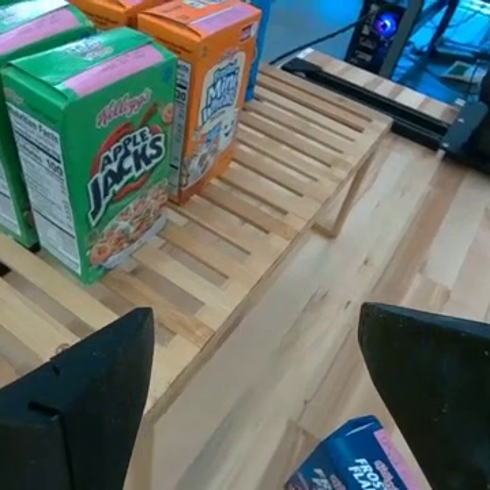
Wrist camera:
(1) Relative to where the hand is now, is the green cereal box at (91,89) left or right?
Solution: For the green cereal box at (91,89), it's left.
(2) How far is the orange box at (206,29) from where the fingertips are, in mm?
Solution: I'd put it at 188 mm.
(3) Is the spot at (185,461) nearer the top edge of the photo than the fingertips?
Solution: No.
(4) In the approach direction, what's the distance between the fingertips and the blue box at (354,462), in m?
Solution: Something like 0.117 m.
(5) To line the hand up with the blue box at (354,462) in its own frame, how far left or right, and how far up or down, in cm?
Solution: To center the blue box at (354,462) on the tool axis, the gripper moves 7.7 cm right and 16.4 cm down.
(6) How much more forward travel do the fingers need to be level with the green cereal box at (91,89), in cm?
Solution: Roughly 9.8 cm ahead of the tips.
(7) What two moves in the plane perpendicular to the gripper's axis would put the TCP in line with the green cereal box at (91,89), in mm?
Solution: It's 62 mm left and 56 mm up in the gripper's frame.
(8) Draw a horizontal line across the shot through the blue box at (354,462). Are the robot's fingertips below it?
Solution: No.
